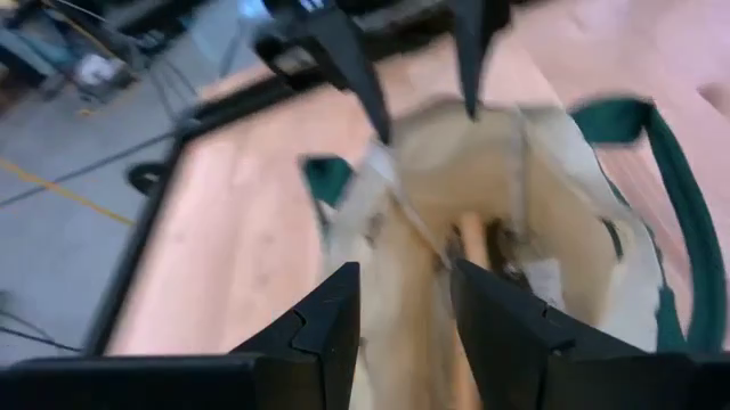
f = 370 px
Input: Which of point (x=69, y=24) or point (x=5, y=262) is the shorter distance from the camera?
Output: point (x=5, y=262)
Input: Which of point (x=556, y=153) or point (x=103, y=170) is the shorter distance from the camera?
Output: point (x=556, y=153)
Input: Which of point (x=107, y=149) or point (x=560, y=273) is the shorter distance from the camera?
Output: point (x=560, y=273)
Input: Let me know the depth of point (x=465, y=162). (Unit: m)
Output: 0.25 m
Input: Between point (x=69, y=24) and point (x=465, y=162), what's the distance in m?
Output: 5.05 m
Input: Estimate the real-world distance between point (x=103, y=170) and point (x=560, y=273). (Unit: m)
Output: 3.47 m
